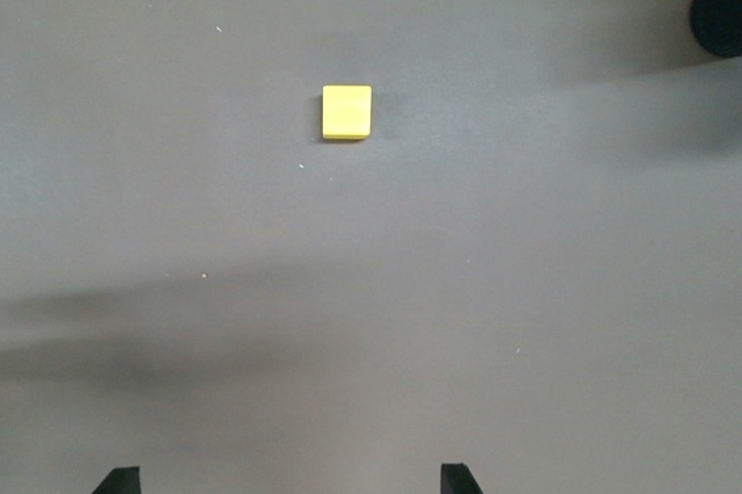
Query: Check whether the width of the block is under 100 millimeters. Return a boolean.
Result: true
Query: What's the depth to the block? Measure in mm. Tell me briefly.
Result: 525 millimeters.
